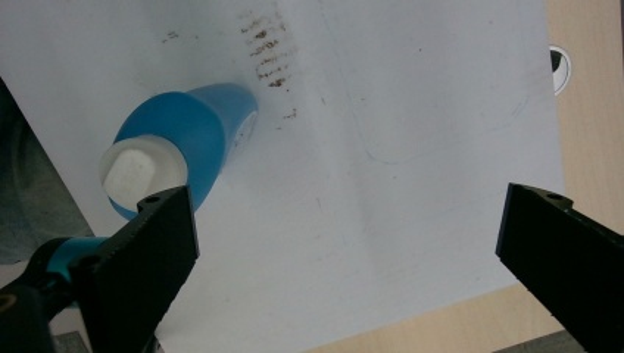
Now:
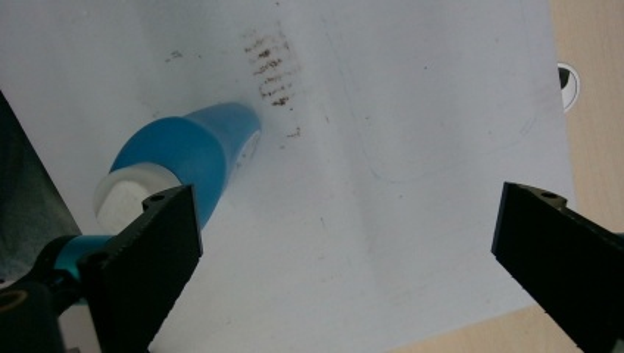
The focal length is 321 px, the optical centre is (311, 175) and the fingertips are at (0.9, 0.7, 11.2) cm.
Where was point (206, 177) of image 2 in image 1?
[206, 151]
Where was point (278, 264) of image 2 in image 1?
[275, 243]
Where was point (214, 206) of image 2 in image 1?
[212, 182]
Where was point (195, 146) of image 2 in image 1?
[196, 120]
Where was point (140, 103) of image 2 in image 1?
[136, 83]
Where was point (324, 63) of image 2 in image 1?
[320, 45]
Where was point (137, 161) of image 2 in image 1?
[141, 132]
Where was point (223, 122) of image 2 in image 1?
[221, 100]
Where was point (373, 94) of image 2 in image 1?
[368, 76]
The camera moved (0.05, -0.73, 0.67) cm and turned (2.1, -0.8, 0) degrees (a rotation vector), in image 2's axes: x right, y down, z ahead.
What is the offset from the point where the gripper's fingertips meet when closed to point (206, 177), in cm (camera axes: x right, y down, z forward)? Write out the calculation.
In image 1: (206, 151)
Lens distortion: small
Without the rotation = (206, 151) rotated by (-2.1, 0.8, 0) degrees = (211, 163)
Disparity in y = 163 − 177 = -14 px
Pixels from centre = 163 − 175 = -12 px
Depth = (focal length × move down − pixels from centre × move ahead) ÷ disparity = (321 × (-0.73) − (-12) × 0.67) ÷ (-14) = (-234.33 − (-8.04)) ÷ (-14) = -226.29 ÷ (-14) = 16.2 cm
Right of the camera = (x − centre x) × depth ÷ focal length = (206 − 311) × 16.2 ÷ 321 = -5.3 cm
Down from the camera = (y − centre y) × depth ÷ focal length = (177 − 175) × 16.2 ÷ 321 = 0.1 cm
From the fingertips = (right, down, depth) − fingertips = (-5.3, 0.1, 16.2) − (0.9, 0.7, 11.2) = (-6.2, -0.6, 5.0) cm
Between the fingers? no
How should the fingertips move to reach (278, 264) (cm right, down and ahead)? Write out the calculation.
In image 1: (275, 243)
Lens distortion: small
Without the rotation = (275, 243) rotated by (-2.1, 0.8, 0) degrees = (279, 255)
Disparity in y = 255 − 264 = -9 px, too small to triangulate
Estimated depth ≈ 34.5 cm
Right of the camera = (x − centre x) × depth ÷ focal length = (278 − 311) × 34.5 ÷ 321 = -3.5 cm
Down from the camera = (y − centre y) × depth ÷ focal length = (264 − 175) × 34.5 ÷ 321 = 9.6 cm
From the fingertips = (right, down, depth) − fingertips = (-3.5, 9.6, 34.5) − (0.9, 0.7, 11.2) = (-4.4, 8.9, 23.3) cm
Between the fingers? no
